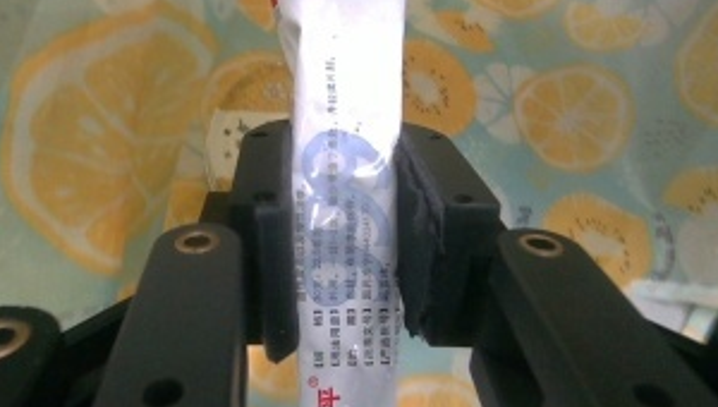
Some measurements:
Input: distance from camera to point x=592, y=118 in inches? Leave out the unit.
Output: 9.2
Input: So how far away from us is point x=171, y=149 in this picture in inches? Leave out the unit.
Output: 7.1
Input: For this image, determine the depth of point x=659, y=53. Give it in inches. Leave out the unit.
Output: 8.8
